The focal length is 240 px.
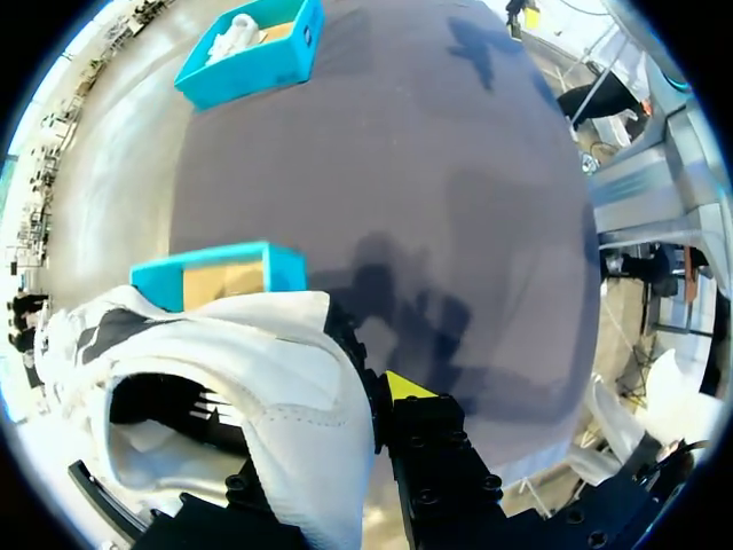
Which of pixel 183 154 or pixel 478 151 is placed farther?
pixel 183 154

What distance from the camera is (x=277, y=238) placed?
393mm

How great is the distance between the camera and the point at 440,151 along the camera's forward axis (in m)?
0.38

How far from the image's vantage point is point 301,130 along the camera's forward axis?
0.39m

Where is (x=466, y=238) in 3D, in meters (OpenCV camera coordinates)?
(0.171, -0.070, 0.377)

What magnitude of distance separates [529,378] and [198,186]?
79.5cm

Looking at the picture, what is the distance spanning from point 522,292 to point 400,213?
0.867 feet

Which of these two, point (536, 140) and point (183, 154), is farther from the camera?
point (183, 154)

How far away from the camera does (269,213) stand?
39.3 centimetres

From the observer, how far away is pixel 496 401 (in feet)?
1.24

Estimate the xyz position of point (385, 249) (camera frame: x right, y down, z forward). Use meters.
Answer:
(0.033, -0.050, 0.384)

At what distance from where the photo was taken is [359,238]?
0.39m

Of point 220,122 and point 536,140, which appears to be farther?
point 220,122

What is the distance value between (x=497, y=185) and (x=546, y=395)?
1.488 ft

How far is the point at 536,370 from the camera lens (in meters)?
0.37

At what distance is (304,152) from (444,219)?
0.909 feet

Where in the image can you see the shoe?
[228, 391]

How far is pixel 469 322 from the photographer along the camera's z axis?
37.9 cm
